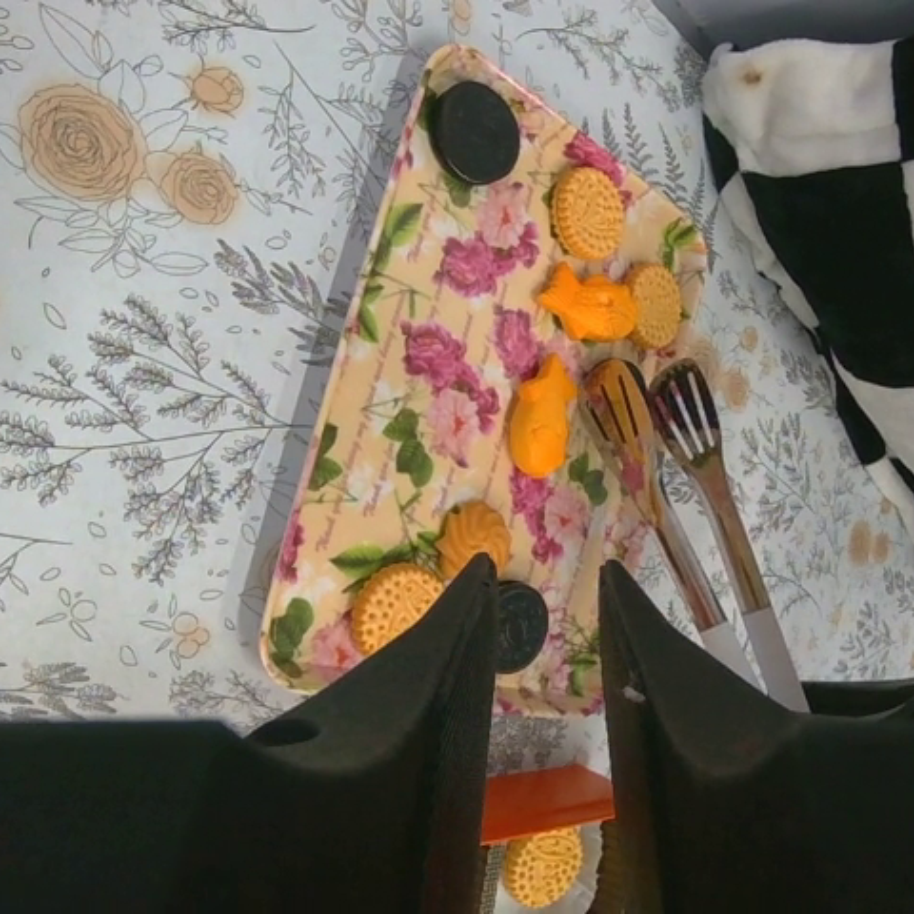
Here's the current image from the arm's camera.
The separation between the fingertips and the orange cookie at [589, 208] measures 32.1 cm.
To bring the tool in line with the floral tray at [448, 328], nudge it left.
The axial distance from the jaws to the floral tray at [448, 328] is 21.8 cm.
